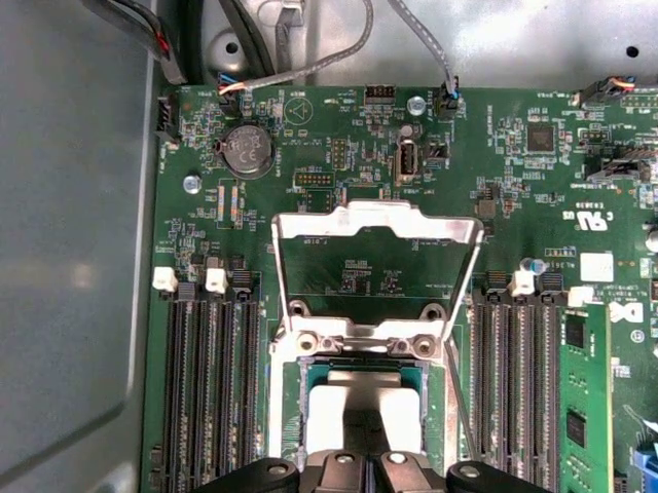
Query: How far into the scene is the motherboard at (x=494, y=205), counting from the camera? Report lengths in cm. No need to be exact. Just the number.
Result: 17
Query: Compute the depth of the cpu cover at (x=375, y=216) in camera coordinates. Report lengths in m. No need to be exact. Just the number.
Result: 0.11
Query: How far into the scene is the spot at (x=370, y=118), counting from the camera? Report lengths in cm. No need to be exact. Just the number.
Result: 17
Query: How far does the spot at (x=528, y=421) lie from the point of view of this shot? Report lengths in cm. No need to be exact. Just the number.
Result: 16
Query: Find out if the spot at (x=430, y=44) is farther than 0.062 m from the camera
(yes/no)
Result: Yes
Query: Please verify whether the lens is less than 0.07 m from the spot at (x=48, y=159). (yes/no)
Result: No
